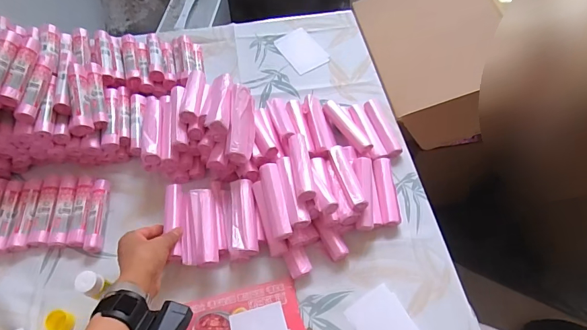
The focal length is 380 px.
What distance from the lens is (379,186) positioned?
0.663m

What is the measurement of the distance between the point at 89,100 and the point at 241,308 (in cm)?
42.0

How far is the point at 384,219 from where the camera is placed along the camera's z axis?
633 mm

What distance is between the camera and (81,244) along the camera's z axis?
0.601 m

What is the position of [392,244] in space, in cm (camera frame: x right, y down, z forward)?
(16.2, 13.1, 63.0)

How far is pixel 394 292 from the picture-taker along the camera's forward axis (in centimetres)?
59.3

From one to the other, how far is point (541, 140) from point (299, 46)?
50.8cm

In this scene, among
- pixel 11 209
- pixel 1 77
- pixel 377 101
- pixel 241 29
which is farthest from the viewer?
pixel 241 29

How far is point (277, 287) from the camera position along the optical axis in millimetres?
592

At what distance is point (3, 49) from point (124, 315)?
1.510 ft

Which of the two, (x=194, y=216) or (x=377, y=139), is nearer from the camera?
(x=194, y=216)

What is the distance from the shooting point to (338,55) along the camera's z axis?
0.841 m

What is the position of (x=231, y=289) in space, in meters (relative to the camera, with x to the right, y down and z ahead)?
(-0.096, 0.195, 0.599)

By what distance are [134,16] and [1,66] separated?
1.164 m

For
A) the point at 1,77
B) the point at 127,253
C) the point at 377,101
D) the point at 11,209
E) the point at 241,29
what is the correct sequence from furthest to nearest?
the point at 241,29
the point at 377,101
the point at 11,209
the point at 1,77
the point at 127,253

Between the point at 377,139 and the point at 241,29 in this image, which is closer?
the point at 377,139

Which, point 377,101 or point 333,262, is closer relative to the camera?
point 333,262

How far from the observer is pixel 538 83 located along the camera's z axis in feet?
2.032

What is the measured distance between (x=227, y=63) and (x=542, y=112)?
0.603m

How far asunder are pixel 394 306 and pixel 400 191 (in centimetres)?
19.8

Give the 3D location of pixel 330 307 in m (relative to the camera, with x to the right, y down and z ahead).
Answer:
(0.056, 0.216, 0.581)

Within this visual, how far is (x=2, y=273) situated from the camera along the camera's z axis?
22.90 inches

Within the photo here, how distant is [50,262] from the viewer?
60.0 centimetres
